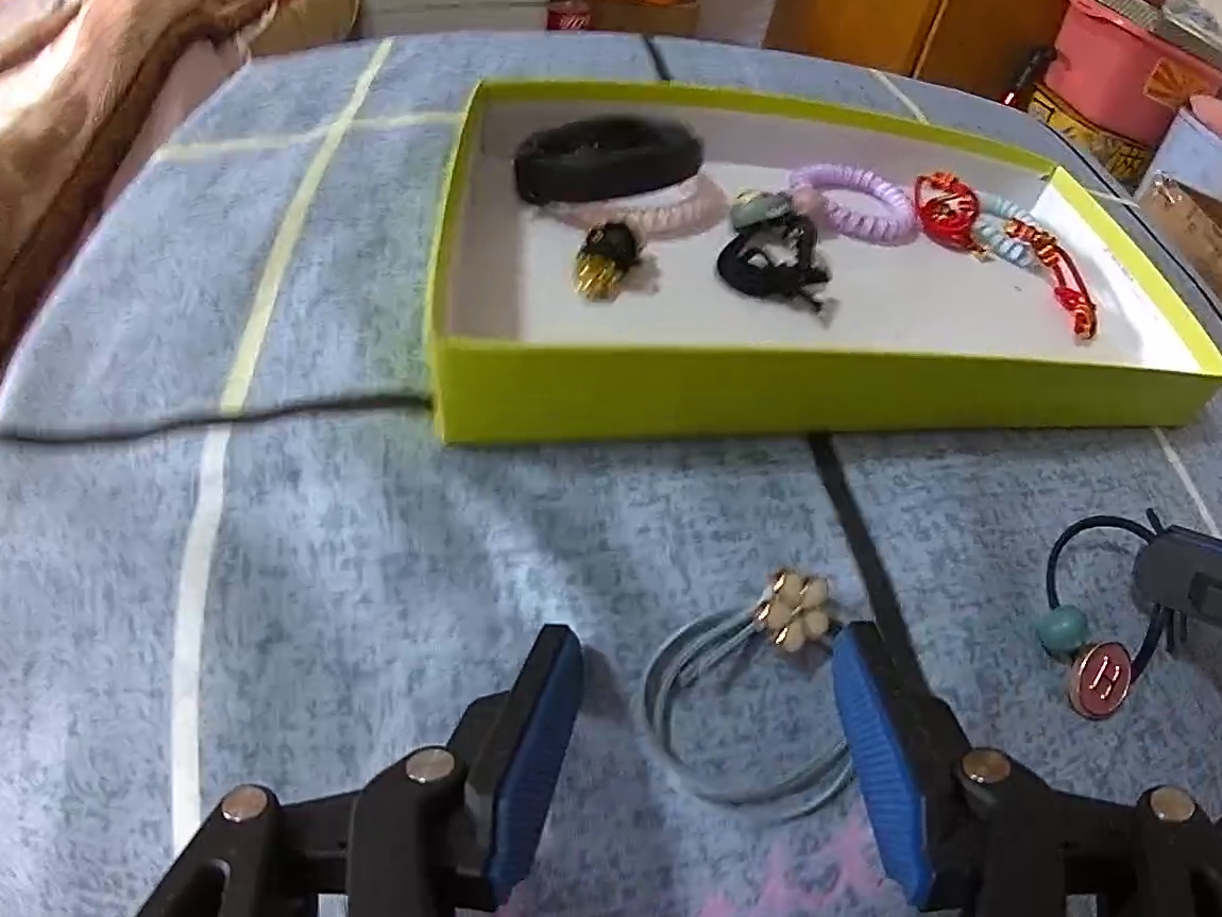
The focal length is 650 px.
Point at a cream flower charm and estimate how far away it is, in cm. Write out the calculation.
Location: (794, 614)
Endpoints: (777, 645), (817, 576)
Size in the image = √((817 − 777)² + (645 − 576)²) = 80 px
Physical size ≈ 1.6 cm
Distance from the camera = focal length × physical size ÷ size in the image = 650 × 1.6 ÷ 80 = 13.0 cm
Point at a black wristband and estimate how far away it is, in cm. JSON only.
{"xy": [616, 154], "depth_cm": 19.0}
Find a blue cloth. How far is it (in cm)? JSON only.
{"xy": [351, 576], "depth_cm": 12.2}
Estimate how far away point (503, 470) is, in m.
0.145
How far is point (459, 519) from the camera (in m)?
0.135
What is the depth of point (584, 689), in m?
0.120
